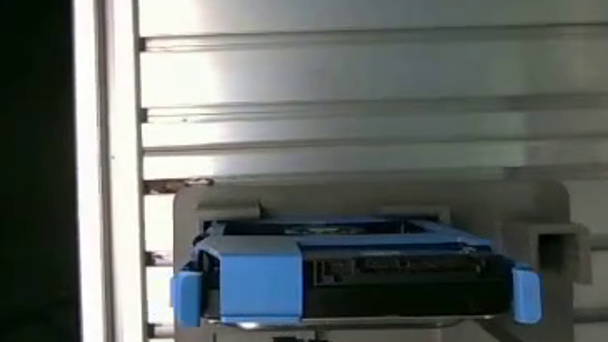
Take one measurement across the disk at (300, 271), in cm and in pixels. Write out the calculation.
True size ≈ 11.0 cm
Edge pixels: (177, 273), (526, 269)
Size in the image = √((526 − 177)² + (273 − 269)²) = 349 px
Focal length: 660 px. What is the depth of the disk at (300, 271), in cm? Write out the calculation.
Distance from the camera = focal length × true size ÷ size in the image = 660 × 11.0 ÷ 349 = 20.8 cm
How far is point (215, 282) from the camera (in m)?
0.212
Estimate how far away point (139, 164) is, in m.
0.369
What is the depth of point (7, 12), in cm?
121.6
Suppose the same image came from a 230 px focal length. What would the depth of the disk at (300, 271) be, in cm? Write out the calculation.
Distance from the camera = focal length × true size ÷ size in the image = 230 × 11.0 ÷ 349 = 7.2 cm
